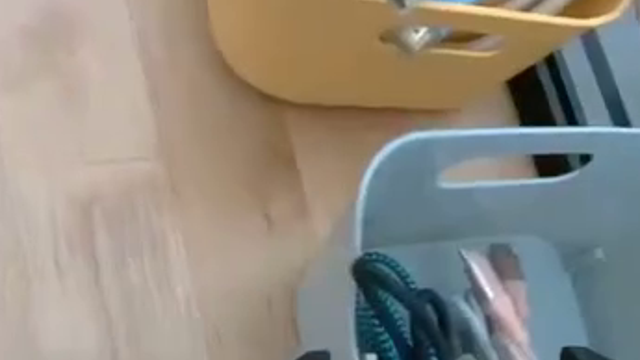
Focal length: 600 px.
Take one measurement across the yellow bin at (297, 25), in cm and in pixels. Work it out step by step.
Actual size ≈ 12.4 cm
Opposite edges: (210, 14), (580, 33)
Apparent size = √((580 − 210)² + (33 − 14)²) = 370 px
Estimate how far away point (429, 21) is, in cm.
17.2
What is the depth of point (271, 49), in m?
0.19
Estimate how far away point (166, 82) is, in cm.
21.2
